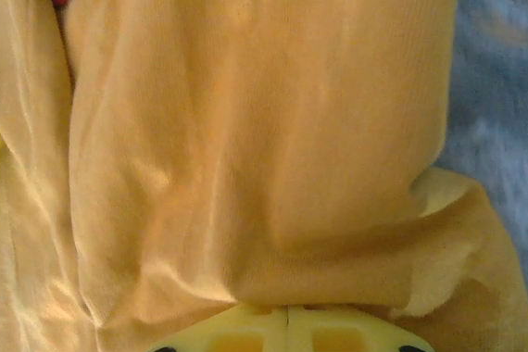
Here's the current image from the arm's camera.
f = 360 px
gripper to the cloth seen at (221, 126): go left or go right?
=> Left.
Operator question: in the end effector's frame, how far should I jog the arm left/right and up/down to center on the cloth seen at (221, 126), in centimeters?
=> Left 1.7 centimeters and up 4.1 centimeters.
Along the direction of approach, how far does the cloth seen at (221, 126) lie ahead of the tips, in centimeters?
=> 2.3 centimeters.
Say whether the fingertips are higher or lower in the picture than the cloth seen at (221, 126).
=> Lower.
